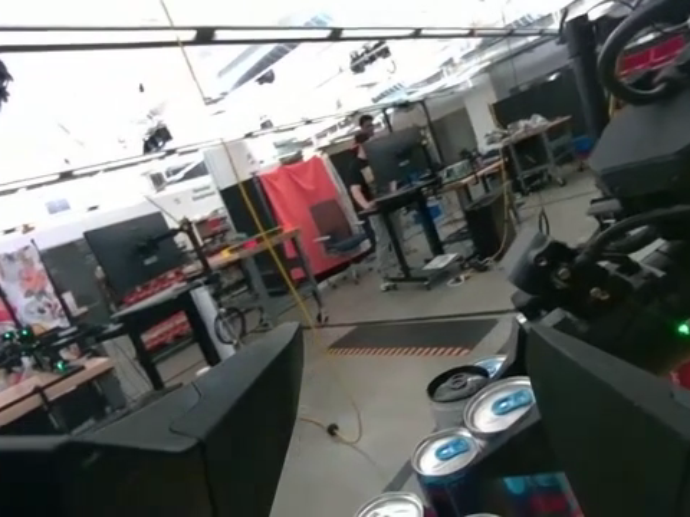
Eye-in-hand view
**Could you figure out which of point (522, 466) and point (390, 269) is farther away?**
point (390, 269)

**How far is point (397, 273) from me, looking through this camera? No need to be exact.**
~4.9 m

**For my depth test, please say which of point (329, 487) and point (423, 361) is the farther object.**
point (423, 361)

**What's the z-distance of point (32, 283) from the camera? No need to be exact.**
~3.6 m

